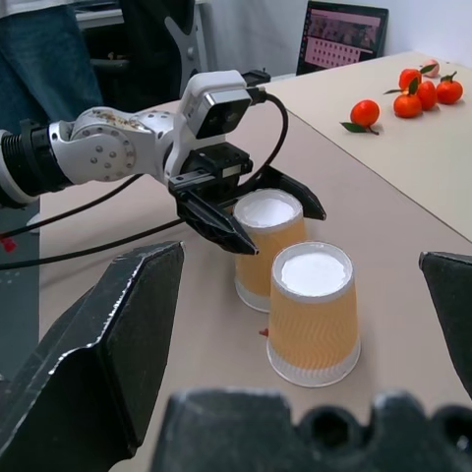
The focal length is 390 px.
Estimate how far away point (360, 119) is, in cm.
56.4
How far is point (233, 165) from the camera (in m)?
0.323
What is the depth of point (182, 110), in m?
0.302
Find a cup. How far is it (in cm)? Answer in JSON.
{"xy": [314, 343], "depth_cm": 25.7}
